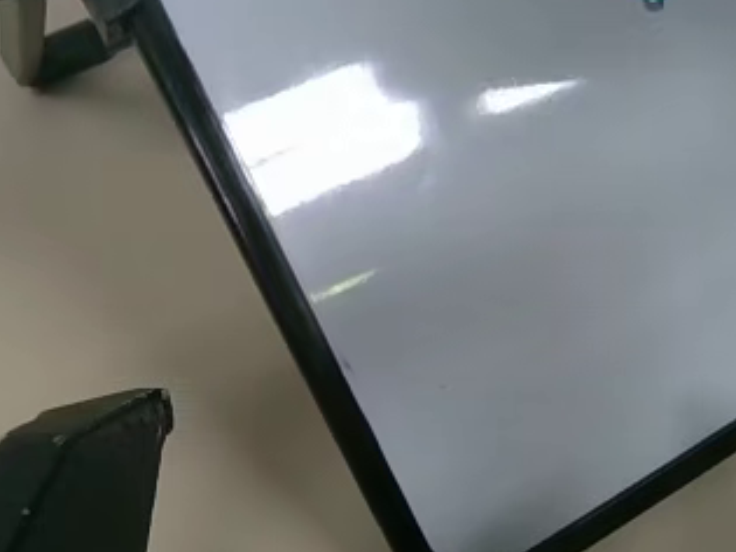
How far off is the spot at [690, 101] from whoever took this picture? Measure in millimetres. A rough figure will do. The spot at [690, 101] is at a depth of 143 millimetres.
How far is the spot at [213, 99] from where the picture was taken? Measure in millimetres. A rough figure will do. Relative to the camera, the spot at [213, 99] sits at a depth of 127 millimetres.
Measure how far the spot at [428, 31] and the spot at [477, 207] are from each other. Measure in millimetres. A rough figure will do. The distance separating the spot at [428, 31] and the spot at [477, 207] is roughly 26 millimetres.
